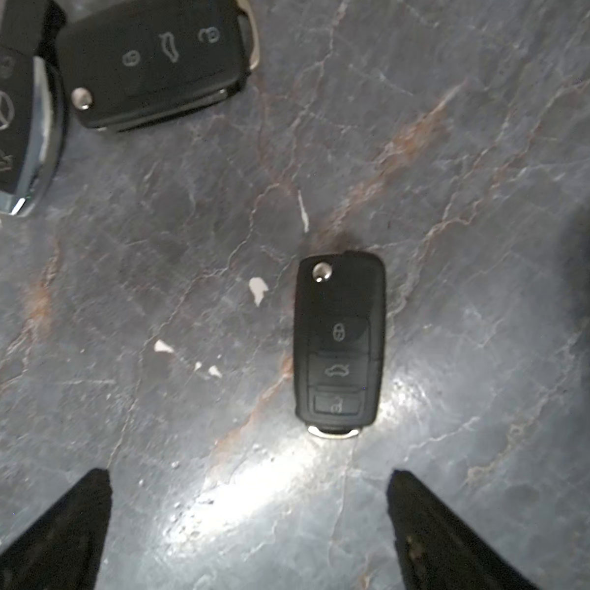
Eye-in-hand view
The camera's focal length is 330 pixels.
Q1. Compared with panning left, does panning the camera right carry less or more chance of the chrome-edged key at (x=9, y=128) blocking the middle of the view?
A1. less

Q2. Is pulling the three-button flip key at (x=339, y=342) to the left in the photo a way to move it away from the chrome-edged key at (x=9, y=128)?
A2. no

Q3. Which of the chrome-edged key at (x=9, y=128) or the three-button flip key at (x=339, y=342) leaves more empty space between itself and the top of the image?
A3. the three-button flip key

